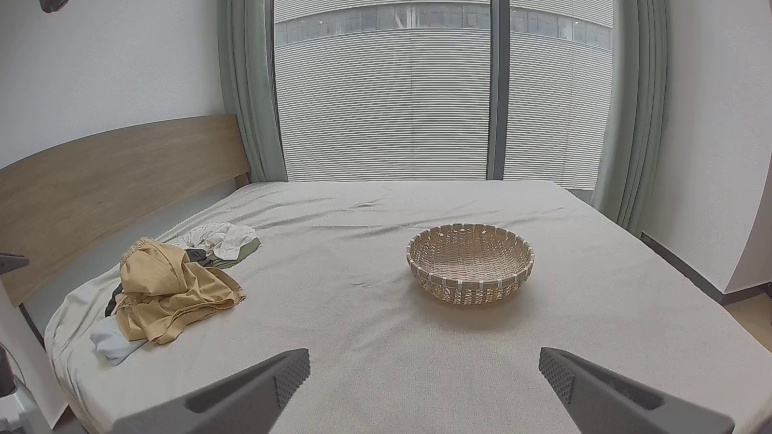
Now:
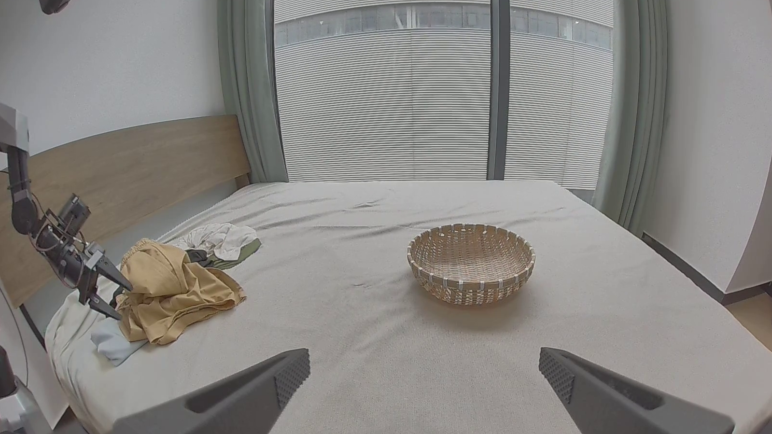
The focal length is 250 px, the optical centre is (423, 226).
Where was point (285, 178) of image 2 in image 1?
[284, 178]
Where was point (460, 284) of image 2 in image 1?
[460, 283]
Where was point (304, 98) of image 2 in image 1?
[303, 98]
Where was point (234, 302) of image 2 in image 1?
[234, 302]
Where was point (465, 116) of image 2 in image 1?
[464, 116]
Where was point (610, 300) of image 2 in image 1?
[608, 299]
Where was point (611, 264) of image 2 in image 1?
[610, 264]
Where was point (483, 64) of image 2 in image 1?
[482, 64]
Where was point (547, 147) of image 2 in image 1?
[546, 147]
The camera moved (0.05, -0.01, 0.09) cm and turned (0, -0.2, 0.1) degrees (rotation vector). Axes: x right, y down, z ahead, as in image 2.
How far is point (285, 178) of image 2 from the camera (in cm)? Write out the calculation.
Same point in image 1: (284, 178)
Lens distortion: too large to triangulate
Estimated depth ≈ 150.3 cm
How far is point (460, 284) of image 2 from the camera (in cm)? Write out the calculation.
Same point in image 1: (460, 283)
Lens distortion: small
Corrected for the turn = (460, 283) rotated by (0, 0.2, -0.1) degrees = (461, 283)
Disparity in x = 461 - 460 = 1 px, too small to triangulate
Estimated depth ≈ 42.6 cm
